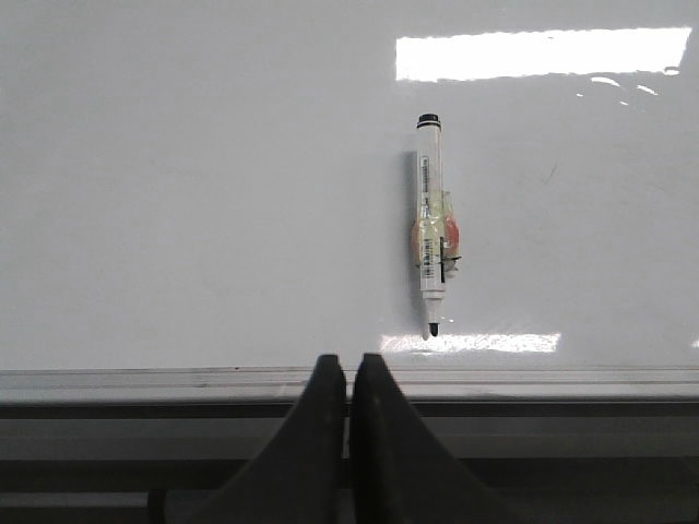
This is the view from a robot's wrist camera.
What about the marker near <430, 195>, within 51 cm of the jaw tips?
Yes.
